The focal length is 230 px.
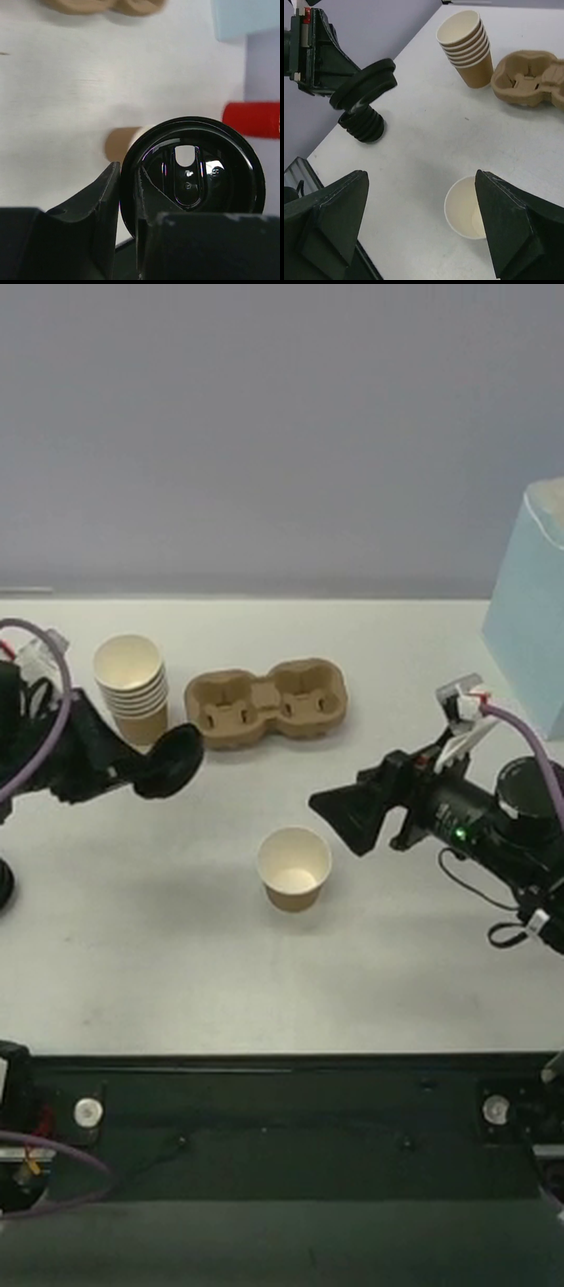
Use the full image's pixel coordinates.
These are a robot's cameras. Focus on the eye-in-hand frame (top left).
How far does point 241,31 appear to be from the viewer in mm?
568

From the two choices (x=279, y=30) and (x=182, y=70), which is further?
(x=279, y=30)

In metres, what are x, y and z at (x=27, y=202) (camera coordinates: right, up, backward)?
(-0.161, -0.089, -0.320)

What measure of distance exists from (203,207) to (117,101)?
294 millimetres

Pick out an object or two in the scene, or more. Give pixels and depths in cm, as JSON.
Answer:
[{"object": "lid", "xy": [200, 169], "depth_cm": 15.3}]

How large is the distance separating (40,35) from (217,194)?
0.302 metres

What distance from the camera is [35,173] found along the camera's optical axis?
325 millimetres

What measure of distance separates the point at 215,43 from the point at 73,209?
645 millimetres

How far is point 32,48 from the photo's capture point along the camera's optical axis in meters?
0.304

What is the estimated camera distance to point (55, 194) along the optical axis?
34.9cm

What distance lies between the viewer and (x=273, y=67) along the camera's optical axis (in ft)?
2.421

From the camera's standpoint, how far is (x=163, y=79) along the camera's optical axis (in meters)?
0.489

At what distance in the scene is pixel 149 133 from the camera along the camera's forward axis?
0.476 ft

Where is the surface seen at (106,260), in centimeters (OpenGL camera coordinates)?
(-1.4, -4.9, -9.2)

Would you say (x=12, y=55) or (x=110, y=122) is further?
(x=110, y=122)

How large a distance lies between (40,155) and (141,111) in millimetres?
210

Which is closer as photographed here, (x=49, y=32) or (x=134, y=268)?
(x=49, y=32)

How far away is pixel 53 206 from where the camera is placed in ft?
1.143
